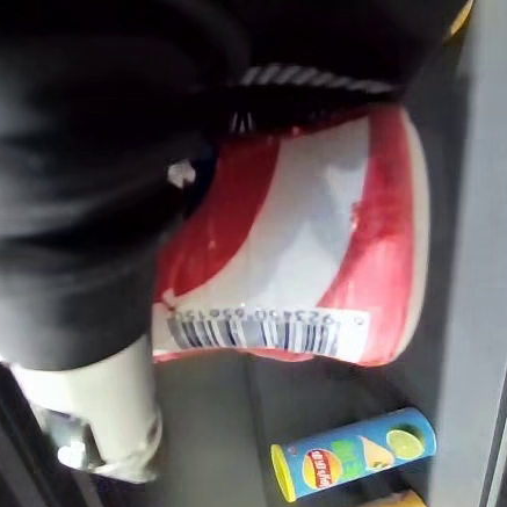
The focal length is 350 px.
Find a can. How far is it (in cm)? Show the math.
Location: (347, 454)
Endpoints: (275, 475), (433, 432)
Apparent size = √((433 - 275)² + (475 - 432)²) = 164 px
Real size ≈ 21.7 cm
Distance from the camera = focal length · real size / apparent size = 350 · 21.7 / 164 = 46.3 cm
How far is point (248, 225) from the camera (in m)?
0.08
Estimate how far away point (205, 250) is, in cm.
8.0
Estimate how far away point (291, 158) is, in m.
0.08
